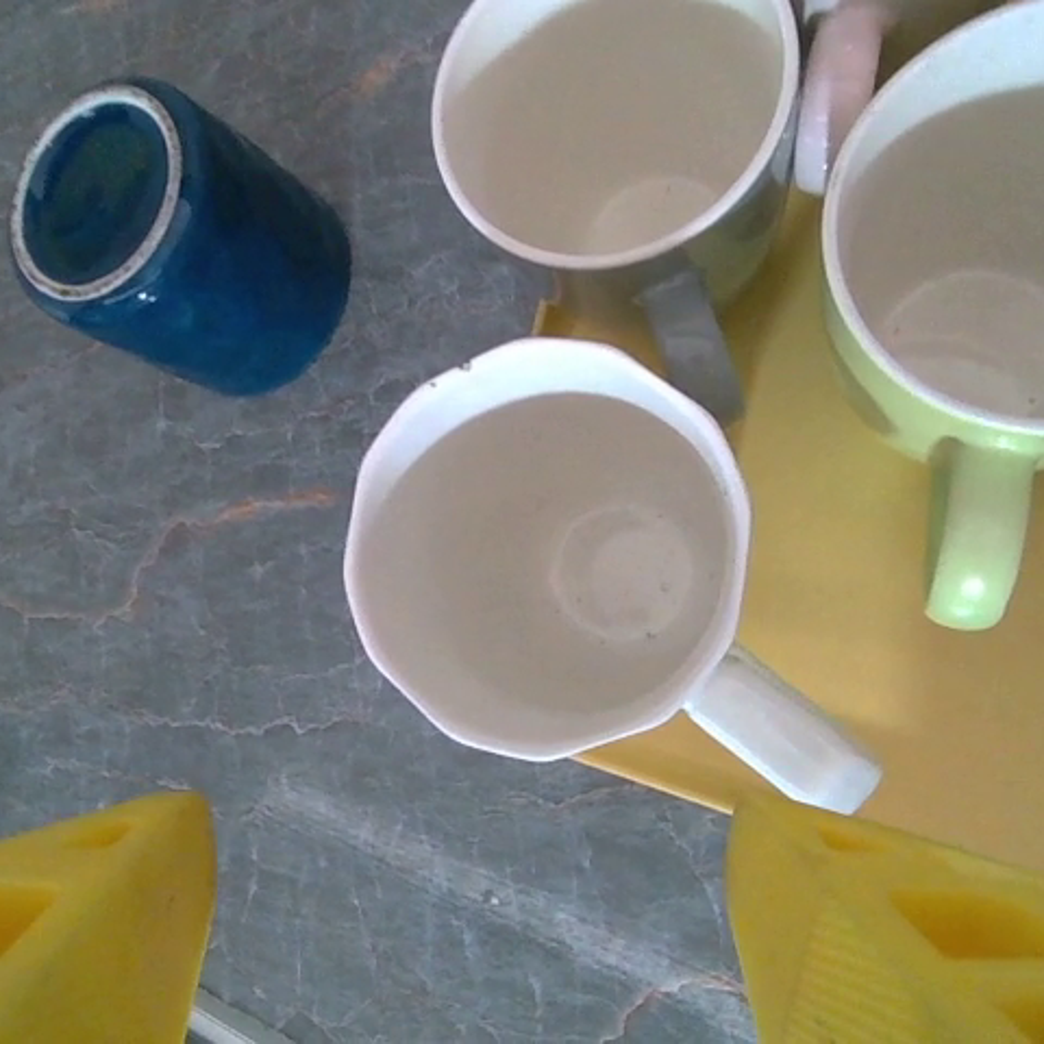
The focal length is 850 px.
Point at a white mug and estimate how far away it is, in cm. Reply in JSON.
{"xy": [549, 577], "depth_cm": 26.7}
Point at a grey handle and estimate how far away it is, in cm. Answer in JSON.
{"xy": [692, 344], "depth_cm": 19.0}
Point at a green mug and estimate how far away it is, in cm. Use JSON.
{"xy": [992, 283], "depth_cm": 23.6}
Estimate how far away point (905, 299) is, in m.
0.24
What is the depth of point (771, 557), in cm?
25.8
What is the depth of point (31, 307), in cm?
38.9
